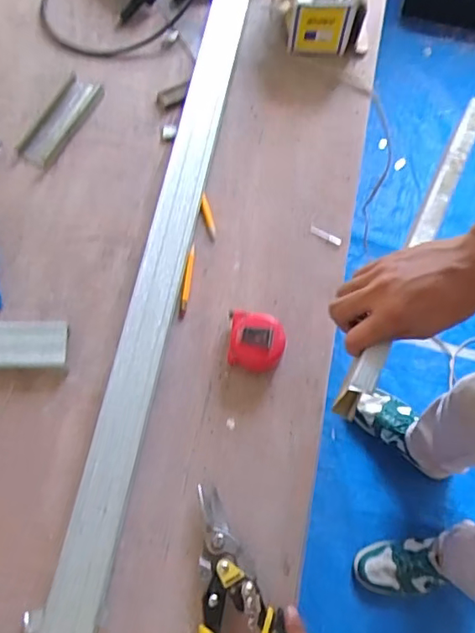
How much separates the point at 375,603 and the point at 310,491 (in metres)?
0.802

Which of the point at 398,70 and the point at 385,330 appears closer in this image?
the point at 385,330

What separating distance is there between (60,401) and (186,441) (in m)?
0.148

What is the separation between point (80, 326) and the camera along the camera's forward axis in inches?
25.18

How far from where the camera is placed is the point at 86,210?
71.0cm

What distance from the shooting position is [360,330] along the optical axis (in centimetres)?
44.4

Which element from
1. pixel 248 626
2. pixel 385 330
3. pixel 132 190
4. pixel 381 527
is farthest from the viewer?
pixel 381 527

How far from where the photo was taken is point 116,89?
78.9 cm

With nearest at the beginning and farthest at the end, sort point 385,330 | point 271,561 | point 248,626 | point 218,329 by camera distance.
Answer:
point 385,330 < point 248,626 < point 271,561 < point 218,329

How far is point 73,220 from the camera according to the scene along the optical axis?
2.302 feet

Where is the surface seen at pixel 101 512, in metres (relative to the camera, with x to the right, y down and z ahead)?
(-0.138, 0.200, 0.557)

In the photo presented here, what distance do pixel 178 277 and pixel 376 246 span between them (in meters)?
0.983

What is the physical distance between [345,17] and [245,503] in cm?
63.9

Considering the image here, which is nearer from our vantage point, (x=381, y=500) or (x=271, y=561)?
(x=271, y=561)

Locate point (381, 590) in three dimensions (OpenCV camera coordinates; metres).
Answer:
(0.315, 0.600, 1.205)

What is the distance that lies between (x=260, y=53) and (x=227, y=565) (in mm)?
684

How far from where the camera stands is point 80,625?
51.8 centimetres

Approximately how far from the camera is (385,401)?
51.81 inches

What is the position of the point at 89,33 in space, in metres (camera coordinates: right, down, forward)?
(-0.224, -0.427, 0.830)

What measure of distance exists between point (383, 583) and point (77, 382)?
912 millimetres

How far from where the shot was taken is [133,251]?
700 mm

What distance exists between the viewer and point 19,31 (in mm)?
836
